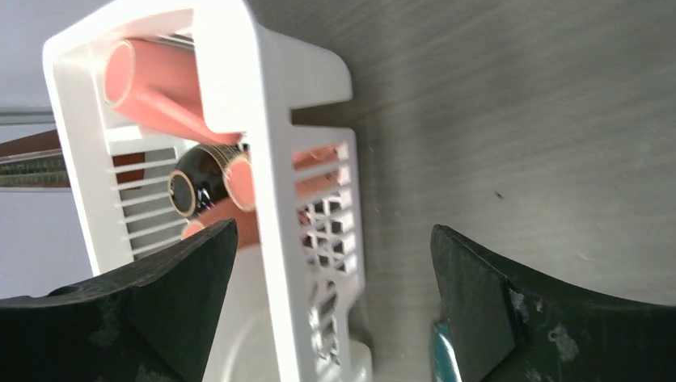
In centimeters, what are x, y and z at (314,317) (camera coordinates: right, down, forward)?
(-1.8, 9.3, 25.5)

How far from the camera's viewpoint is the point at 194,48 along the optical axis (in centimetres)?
29.3

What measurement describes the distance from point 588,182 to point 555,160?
24 millimetres

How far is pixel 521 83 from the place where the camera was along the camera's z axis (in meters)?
0.241

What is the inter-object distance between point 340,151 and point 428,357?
0.700ft

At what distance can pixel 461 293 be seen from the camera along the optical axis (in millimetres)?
112

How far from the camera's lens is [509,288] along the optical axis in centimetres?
8.2

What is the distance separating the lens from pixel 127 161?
40.5cm

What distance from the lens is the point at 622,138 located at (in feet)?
0.708

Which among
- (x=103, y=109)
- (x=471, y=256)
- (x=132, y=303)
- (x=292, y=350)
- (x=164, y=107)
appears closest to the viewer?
(x=132, y=303)

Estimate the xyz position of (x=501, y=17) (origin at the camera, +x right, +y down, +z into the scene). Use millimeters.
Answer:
(113, -120, 239)

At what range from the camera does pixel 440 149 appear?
28.4 cm

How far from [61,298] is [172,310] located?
3.0 cm

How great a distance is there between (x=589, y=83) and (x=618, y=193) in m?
0.073

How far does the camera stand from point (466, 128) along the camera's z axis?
0.880 feet

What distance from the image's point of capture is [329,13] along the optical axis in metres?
0.315

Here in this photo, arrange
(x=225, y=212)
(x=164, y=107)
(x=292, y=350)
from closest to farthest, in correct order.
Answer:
1. (x=292, y=350)
2. (x=164, y=107)
3. (x=225, y=212)

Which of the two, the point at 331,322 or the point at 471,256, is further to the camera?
the point at 331,322

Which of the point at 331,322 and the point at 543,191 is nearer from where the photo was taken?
the point at 543,191

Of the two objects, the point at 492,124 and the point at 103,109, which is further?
the point at 103,109

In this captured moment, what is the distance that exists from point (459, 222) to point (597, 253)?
94mm

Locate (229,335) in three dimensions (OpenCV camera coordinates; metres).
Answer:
(-0.078, 0.103, 0.248)

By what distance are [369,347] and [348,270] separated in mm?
100
